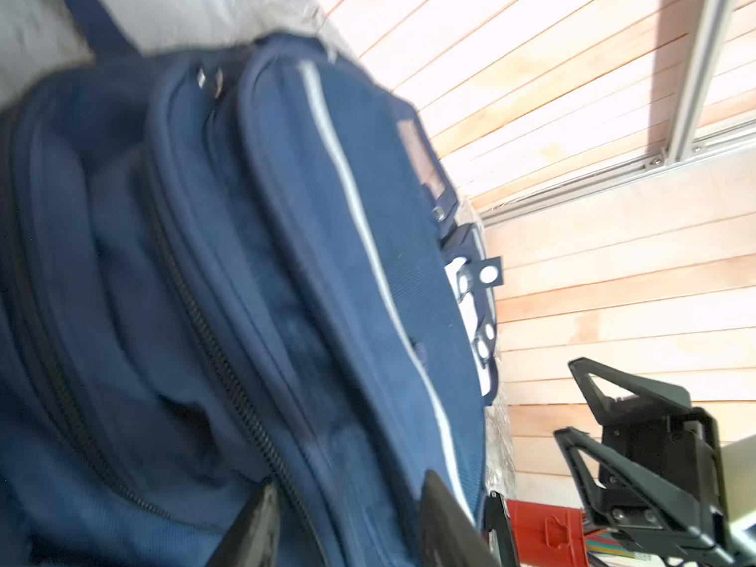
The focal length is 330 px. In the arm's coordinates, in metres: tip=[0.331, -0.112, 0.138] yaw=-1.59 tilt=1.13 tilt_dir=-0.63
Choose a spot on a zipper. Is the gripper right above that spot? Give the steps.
Zipper: at (260, 433)
Going straight down, the gripper lands at: (329, 489)
Error right in the picture ≈ -0.019 m
Error up in the picture ≈ 0.015 m
Picture right, in the arm's axes = (cos(yaw), sin(yaw)) = (cos(-1.59), sin(-1.59)) = (-0.019, -1.000)
Picture up, in the arm's axes = (-sin(yaw), cos(yaw)) = (1.000, -0.019)
Move = error right × picture right + error up × picture up = -0.019 × (-0.019, -1.000) + 0.015 × (1.000, -0.019) = (0.015, 0.019) m
Target = tip + move = (0.331, -0.112) + (0.015, 0.019) = (0.346, -0.093) m
Distance to move = √(0.015² + 0.019²) = 0.024 m
Lined up (within 0.02 m)? 0.024 ≥ 0.02, so no
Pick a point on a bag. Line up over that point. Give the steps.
Bag: at (187, 273)
Going straight down, the gripper lands at: (329, 489)
Error right in the picture ≈ -0.046 m
Error up in the picture ≈ 0.052 m
Picture right, in the arm's axes = (cos(yaw), sin(yaw)) = (cos(-1.59), sin(-1.59)) = (-0.019, -1.000)
Picture up, in the arm's axes = (-sin(yaw), cos(yaw)) = (1.000, -0.019)
Move = error right × picture right + error up × picture up = -0.046 × (-0.019, -1.000) + 0.052 × (1.000, -0.019) = (0.053, 0.045) m
Target = tip + move = (0.331, -0.112) + (0.053, 0.045) = (0.384, -0.067) m
Distance to move = √(0.053² + 0.045²) = 0.070 m
Lined up before moving (within 0.02 m)? 0.070 ≥ 0.02, so no
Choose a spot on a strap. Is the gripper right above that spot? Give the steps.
Strap: at (107, 43)
Going straight down, the gripper lands at: (329, 489)
Error right in the picture ≈ -0.068 m
Error up in the picture ≈ 0.205 m
Picture right, in the arm's axes = (cos(yaw), sin(yaw)) = (cos(-1.59), sin(-1.59)) = (-0.019, -1.000)
Picture up, in the arm's axes = (-sin(yaw), cos(yaw)) = (1.000, -0.019)
Move = error right × picture right + error up × picture up = -0.068 × (-0.019, -1.000) + 0.205 × (1.000, -0.019) = (0.206, 0.064) m
Target = tip + move = (0.331, -0.112) + (0.206, 0.064) = (0.537, -0.048) m
Distance to move = √(0.206² + 0.064²) = 0.216 m
Lined up (within 0.02 m)? 0.216 ≥ 0.02, so no
